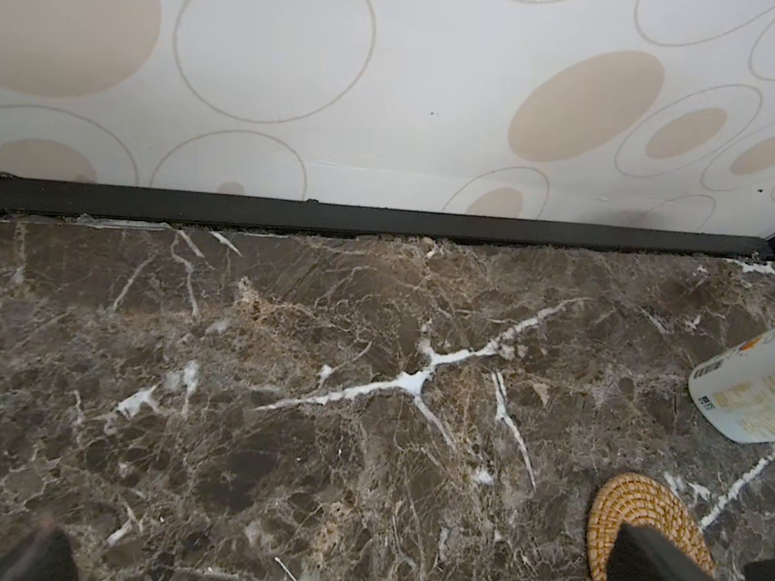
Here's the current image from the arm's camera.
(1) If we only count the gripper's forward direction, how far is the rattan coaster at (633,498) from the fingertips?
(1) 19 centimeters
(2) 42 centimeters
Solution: (1)
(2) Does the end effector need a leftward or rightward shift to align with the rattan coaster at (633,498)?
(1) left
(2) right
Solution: (2)
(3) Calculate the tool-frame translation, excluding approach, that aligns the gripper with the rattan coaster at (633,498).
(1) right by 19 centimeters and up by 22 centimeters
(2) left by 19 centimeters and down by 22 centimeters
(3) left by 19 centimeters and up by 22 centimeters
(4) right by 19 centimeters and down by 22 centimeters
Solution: (4)
